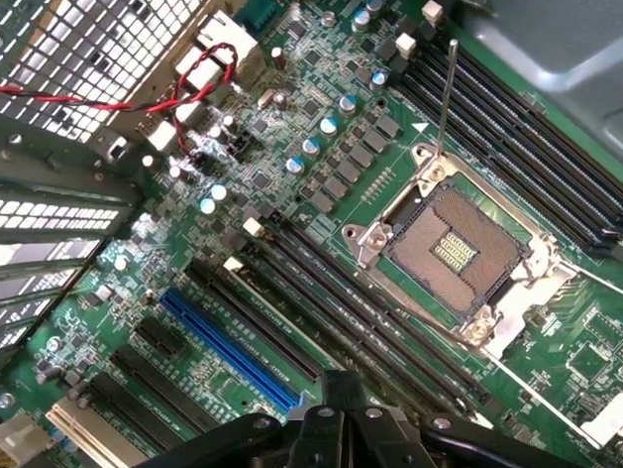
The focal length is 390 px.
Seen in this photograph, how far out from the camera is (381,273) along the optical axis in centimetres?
20.5

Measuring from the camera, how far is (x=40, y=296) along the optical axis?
192 millimetres

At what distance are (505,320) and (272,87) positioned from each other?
0.170 m

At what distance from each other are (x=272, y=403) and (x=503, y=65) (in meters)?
0.216

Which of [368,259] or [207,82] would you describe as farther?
[368,259]

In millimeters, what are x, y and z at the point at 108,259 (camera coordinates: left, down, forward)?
(111, 14, 212)

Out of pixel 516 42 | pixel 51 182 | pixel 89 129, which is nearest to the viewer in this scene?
pixel 51 182

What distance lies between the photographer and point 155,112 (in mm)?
193

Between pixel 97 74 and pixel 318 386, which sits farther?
pixel 318 386

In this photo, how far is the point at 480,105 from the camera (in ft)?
0.655

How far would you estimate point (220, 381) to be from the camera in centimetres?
20.9

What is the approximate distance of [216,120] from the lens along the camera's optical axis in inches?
8.19

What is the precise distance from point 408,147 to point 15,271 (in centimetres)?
18.9

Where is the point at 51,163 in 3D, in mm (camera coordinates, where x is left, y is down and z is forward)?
(104, -28, 154)

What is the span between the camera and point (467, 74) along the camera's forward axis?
20.1 cm

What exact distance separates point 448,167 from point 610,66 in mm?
77

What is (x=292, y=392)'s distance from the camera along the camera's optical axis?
0.204 meters

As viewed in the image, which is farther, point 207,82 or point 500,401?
point 500,401

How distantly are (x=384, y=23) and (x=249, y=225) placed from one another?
12.8 cm

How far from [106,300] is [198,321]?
2.21 inches

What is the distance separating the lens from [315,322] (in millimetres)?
205

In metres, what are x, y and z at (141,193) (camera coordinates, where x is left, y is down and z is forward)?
(0.092, -0.022, 0.210)

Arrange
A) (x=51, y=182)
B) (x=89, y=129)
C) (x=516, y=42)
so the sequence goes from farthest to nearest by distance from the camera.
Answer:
(x=516, y=42), (x=89, y=129), (x=51, y=182)
